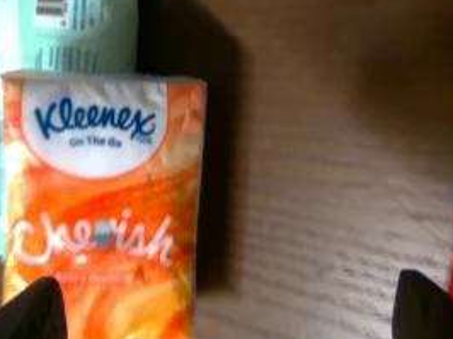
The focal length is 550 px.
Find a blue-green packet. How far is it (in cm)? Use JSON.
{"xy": [48, 21], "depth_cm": 17.0}
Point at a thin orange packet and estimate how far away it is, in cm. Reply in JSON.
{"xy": [101, 130], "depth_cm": 13.7}
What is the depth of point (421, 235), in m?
0.13
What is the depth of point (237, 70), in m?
0.16
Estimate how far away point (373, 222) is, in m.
0.14
